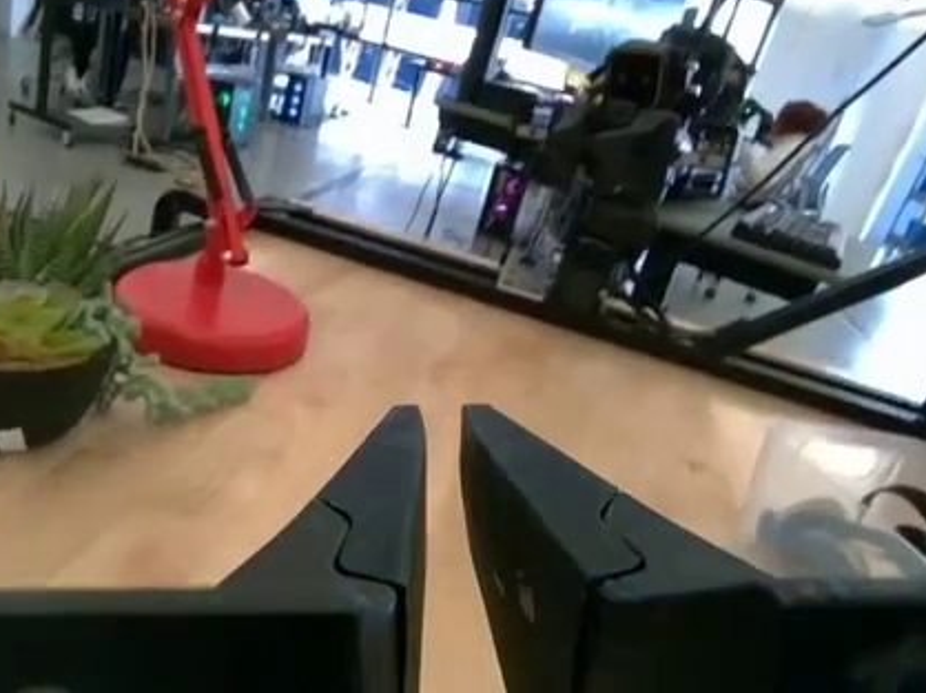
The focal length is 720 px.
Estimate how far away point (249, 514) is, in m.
0.371
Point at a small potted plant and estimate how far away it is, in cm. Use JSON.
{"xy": [18, 353], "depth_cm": 33.1}
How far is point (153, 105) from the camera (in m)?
4.749
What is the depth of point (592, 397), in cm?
60.5
